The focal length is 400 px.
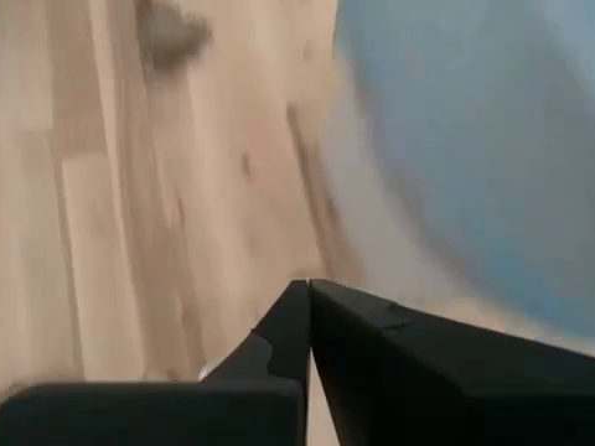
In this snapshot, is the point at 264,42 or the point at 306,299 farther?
the point at 264,42

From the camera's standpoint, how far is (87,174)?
36.6 cm

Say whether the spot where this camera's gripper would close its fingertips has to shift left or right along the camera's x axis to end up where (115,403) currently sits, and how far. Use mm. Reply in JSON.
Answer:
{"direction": "left", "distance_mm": 19}

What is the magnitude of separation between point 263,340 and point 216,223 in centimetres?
31.1

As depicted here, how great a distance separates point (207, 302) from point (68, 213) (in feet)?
0.504

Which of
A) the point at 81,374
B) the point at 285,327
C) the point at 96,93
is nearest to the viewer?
the point at 285,327

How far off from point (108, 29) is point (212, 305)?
1.006 feet

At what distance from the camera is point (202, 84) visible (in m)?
0.404

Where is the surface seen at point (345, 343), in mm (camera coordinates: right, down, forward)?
(8, 21, 70)

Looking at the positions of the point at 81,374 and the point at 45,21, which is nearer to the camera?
the point at 81,374

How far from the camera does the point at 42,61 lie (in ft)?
1.267

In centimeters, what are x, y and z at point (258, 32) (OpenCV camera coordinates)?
(-4.3, -20.4, 42.7)

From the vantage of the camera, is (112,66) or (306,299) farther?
(112,66)

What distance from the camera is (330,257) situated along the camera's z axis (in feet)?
1.253

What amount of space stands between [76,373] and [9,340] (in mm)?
65

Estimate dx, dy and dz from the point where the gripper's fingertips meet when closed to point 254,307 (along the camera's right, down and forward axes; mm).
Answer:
(-41, 58, 251)

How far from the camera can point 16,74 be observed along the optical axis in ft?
1.244

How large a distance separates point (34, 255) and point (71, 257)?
0.033m

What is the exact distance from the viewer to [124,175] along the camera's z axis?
371 mm

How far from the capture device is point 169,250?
361mm

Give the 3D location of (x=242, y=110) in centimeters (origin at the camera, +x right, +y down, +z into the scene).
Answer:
(-5.7, -11.4, 40.4)

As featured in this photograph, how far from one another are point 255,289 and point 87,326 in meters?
0.151

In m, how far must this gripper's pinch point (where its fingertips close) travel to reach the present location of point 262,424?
0.074

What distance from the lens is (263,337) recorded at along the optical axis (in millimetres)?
73

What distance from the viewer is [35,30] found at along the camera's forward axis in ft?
1.289

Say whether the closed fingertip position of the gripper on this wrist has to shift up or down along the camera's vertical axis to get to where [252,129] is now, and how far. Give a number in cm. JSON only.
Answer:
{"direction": "up", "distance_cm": 11.3}

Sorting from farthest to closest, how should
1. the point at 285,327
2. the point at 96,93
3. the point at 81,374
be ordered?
the point at 96,93 > the point at 81,374 > the point at 285,327
